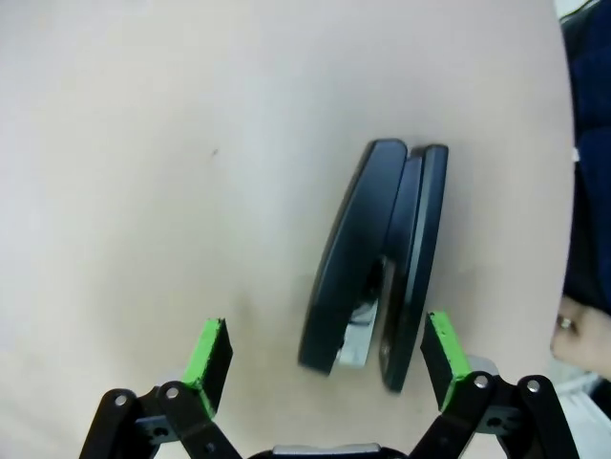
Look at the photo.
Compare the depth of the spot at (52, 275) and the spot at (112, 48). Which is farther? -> spot at (52, 275)
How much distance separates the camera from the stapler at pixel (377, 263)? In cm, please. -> 14.8
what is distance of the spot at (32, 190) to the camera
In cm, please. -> 17.0
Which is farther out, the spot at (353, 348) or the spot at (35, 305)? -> spot at (35, 305)
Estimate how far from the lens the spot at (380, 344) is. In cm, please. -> 16.8
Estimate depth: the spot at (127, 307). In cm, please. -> 18.4
